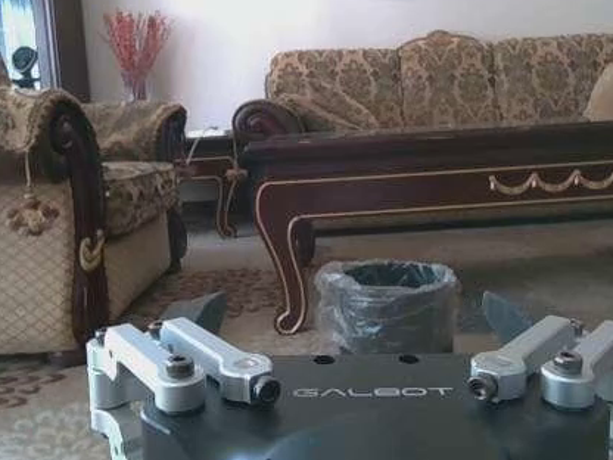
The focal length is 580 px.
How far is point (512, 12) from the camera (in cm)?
349.8
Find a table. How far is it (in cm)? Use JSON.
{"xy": [513, 171], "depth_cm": 148.1}
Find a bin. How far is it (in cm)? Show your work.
Pixel: (386, 305)
Edge pixels: (316, 306), (456, 306)
Span in pixels = 456 - 316 = 140 px
True span ≈ 24.5 cm
Distance = focal length * true span / span in pixels = 580 * 24.5 / 140 = 101.5 cm
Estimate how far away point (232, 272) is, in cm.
218.7
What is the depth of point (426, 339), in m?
0.968
